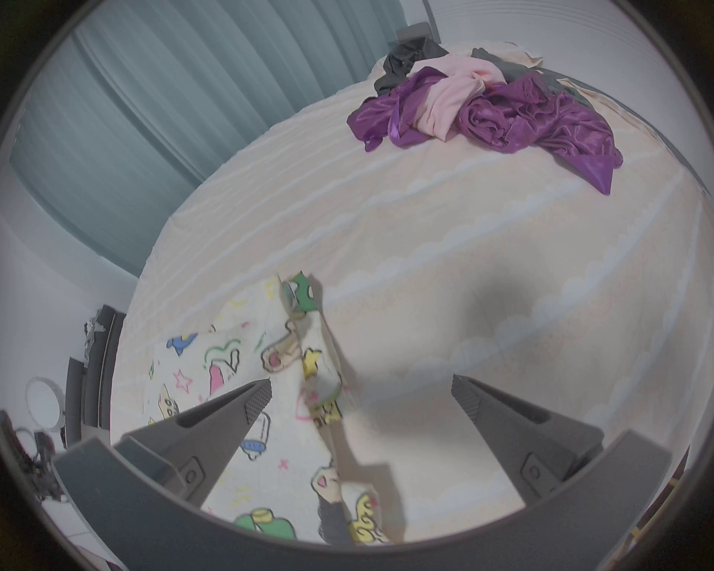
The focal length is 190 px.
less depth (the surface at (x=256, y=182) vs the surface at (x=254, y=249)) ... the surface at (x=254, y=249)
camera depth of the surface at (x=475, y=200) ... 14.1 centimeters
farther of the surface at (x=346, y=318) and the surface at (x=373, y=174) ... the surface at (x=373, y=174)
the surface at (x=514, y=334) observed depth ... 9.2 centimeters
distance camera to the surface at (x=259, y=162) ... 44.9 centimeters
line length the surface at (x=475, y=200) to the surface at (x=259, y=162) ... 55.7 centimeters
